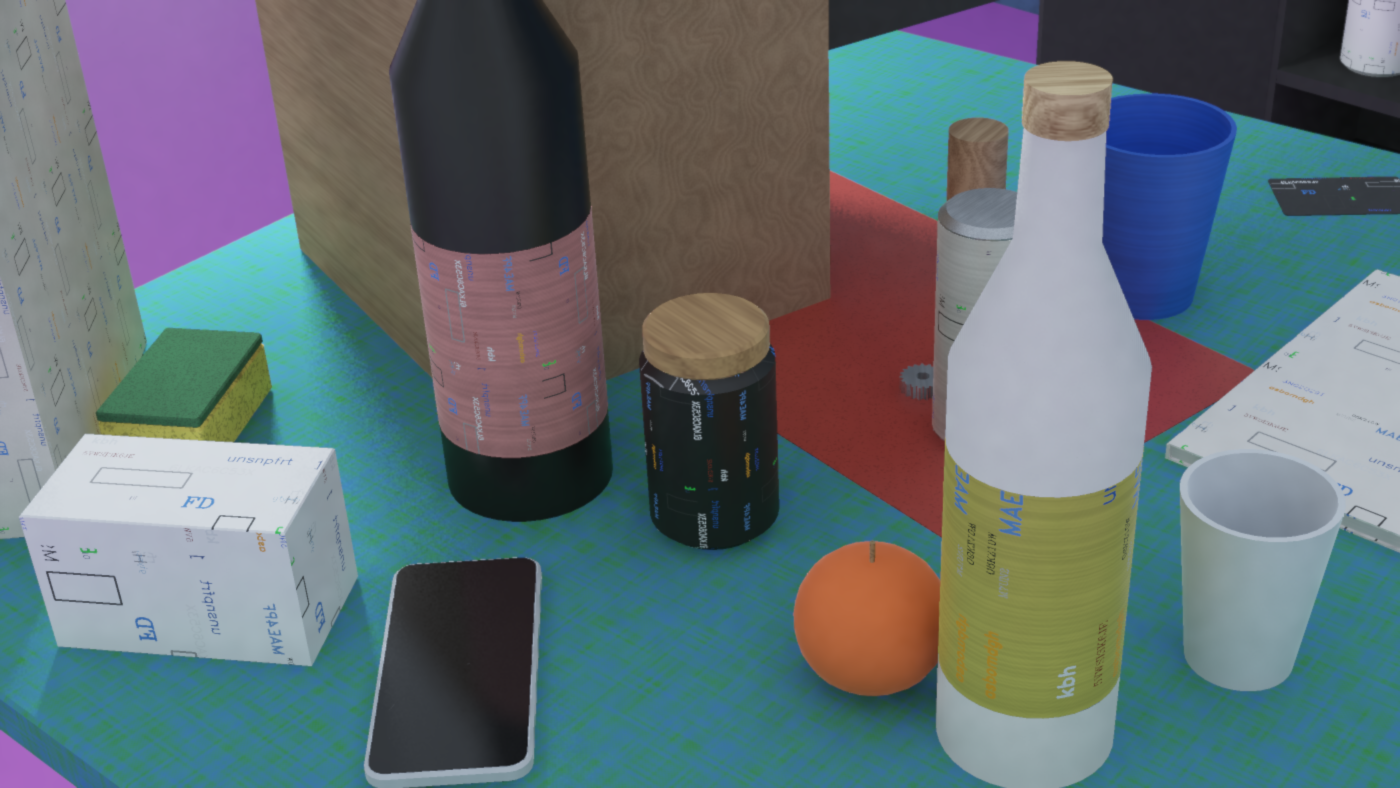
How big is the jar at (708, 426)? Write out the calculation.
Actual size ≈ 12.6 cm
Edge pixels: (705, 293), (712, 549)
Size in the image = sqrt((712 - 705)^2 + (549 - 293)^2) = 256 px
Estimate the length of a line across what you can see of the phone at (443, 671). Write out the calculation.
Actual size ≈ 7.3 cm
Edge pixels: (379, 669), (536, 676)
Size in the image = sqrt((536 - 379)^2 + (676 - 669)^2) = 157 px
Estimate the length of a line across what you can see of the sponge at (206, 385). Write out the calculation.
Actual size ≈ 8.3 cm
Edge pixels: (122, 380), (270, 389)
Size in the image = sqrt((270 - 122)^2 + (389 - 380)^2) = 148 px
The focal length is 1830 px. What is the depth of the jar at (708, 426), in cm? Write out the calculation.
Distance from the camera = focal length * actual size / size in the image = 1830 * 12.6 / 256 = 90.1 cm
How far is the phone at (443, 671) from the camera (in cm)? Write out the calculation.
Distance from the camera = focal length * actual size / size in the image = 1830 * 7.3 / 157 = 85.1 cm
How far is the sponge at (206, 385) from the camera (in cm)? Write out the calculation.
Distance from the camera = focal length * actual size / size in the image = 1830 * 8.3 / 148 = 102.6 cm
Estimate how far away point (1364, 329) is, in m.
1.042
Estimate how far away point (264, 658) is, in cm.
85.1
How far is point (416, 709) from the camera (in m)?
0.809
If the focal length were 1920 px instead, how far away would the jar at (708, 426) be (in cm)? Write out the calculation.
Distance from the camera = focal length * actual size / size in the image = 1920 * 12.6 / 256 = 94.5 cm
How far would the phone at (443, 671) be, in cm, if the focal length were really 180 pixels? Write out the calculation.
Distance from the camera = focal length * actual size / size in the image = 180 * 7.3 / 157 = 8.4 cm
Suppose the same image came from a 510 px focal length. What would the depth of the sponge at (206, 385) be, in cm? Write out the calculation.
Distance from the camera = focal length * actual size / size in the image = 510 * 8.3 / 148 = 28.6 cm
